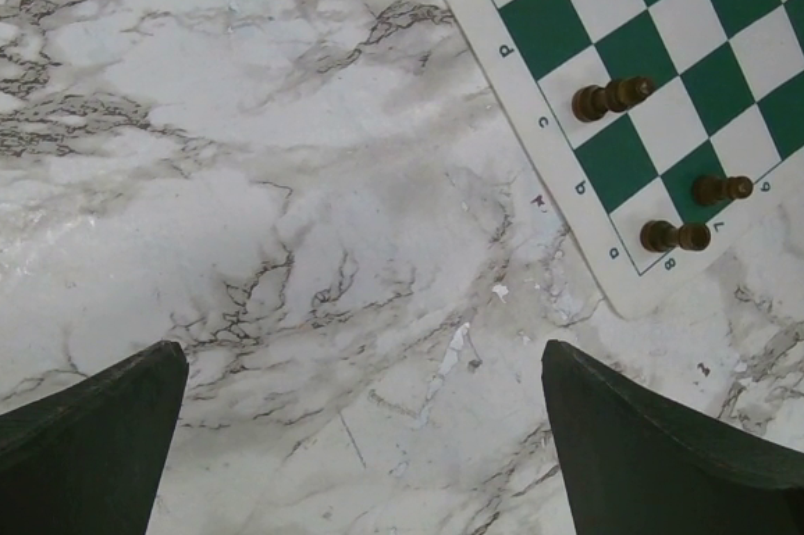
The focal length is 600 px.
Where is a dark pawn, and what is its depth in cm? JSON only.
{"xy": [661, 236], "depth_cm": 29.9}
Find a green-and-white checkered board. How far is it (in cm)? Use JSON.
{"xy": [760, 21], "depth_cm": 31.7}
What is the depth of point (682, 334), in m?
0.32
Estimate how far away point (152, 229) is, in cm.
23.9
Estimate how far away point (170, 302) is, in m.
0.24
